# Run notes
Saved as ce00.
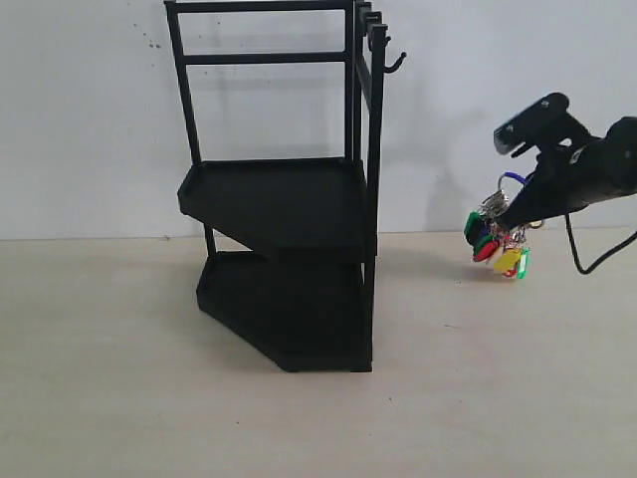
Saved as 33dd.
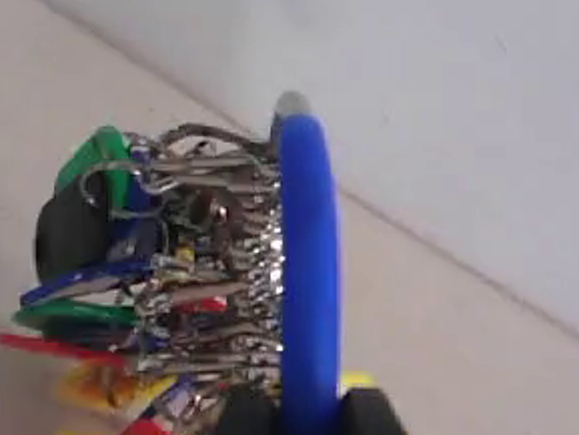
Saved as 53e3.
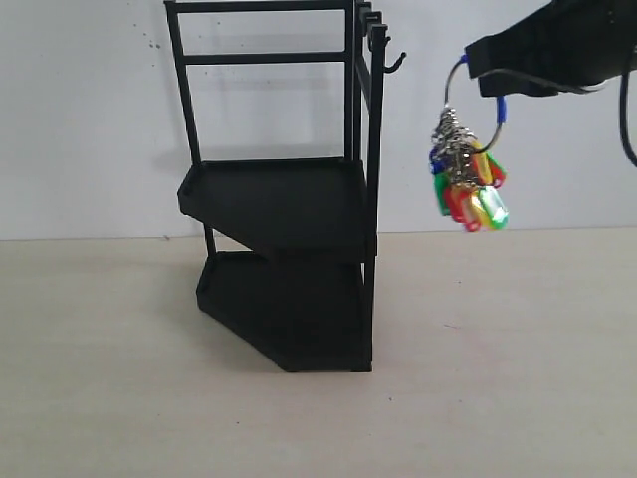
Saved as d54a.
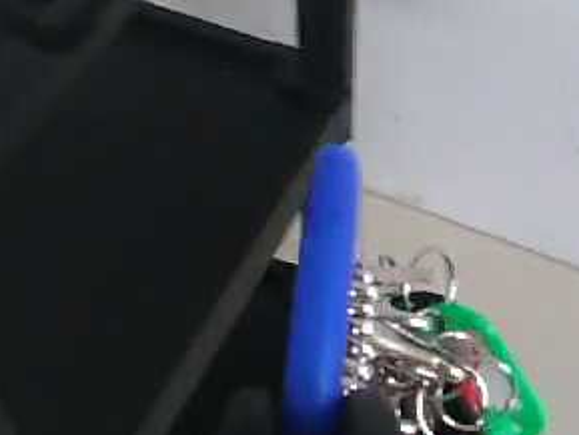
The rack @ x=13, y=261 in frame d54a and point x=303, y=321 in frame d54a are twenty-seven centimetres apart.
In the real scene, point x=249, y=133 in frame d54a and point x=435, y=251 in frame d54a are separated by twenty-two centimetres, point to point.
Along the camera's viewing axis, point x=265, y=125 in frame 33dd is thirty-five centimetres out.
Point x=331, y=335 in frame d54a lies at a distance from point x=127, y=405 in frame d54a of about twenty-two centimetres.
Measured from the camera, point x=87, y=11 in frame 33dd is thirty-four centimetres away.
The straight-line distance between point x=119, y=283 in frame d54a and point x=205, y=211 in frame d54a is four centimetres.
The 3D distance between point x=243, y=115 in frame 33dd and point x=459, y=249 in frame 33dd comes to nine centimetres.
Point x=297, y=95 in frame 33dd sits thirty-three centimetres from the camera.
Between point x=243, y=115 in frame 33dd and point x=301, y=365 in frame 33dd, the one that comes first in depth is point x=301, y=365 in frame 33dd.
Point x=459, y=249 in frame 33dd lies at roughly thirty-six centimetres from the camera.
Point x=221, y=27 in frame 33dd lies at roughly thirty-two centimetres from the camera.
